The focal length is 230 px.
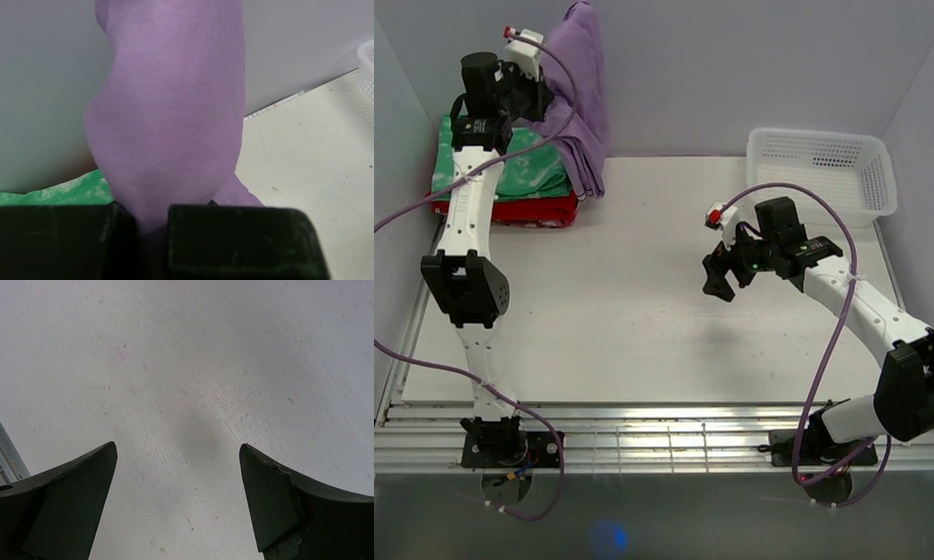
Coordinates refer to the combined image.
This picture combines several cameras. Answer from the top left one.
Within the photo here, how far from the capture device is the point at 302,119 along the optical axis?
0.54m

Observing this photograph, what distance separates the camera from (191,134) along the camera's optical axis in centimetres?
9.3

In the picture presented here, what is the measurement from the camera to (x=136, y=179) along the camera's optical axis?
0.08 meters

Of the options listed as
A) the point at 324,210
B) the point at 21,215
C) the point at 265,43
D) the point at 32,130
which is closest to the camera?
the point at 21,215

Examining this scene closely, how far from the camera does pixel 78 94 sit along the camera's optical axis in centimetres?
28.3

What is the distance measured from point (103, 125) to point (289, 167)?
0.48 meters

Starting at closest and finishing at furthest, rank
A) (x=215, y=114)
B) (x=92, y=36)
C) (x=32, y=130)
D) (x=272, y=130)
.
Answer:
(x=215, y=114) → (x=92, y=36) → (x=32, y=130) → (x=272, y=130)

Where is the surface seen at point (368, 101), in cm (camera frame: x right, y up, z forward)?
(44.3, 9.6, 53.9)

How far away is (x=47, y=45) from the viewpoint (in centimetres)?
22.0

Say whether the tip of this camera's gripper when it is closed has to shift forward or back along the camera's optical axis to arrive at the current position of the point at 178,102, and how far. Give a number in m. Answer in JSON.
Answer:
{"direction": "back", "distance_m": 0.055}

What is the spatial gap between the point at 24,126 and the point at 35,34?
0.427 ft

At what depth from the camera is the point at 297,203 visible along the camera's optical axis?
452mm

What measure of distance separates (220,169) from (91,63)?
0.22 metres

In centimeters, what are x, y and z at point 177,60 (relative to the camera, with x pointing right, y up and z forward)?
(-0.2, 3.5, 9.9)

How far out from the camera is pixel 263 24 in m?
0.33

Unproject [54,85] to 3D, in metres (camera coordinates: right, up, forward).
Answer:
(-0.146, 0.065, 0.258)

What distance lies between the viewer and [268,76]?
1.478 ft

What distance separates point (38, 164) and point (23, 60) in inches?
7.65

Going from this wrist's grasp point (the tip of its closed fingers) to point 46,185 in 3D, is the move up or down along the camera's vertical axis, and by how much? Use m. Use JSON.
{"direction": "down", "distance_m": 0.062}

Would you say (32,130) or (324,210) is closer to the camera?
(32,130)

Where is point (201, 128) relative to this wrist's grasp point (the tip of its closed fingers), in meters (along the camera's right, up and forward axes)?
(0.013, 0.022, -0.053)

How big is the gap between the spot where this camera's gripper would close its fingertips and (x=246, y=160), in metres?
0.39

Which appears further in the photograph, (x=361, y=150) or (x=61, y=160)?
(x=361, y=150)

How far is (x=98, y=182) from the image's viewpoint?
363 mm

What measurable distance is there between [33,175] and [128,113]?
0.37m

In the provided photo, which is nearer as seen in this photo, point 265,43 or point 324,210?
point 265,43

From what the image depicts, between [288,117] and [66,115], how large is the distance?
472 mm
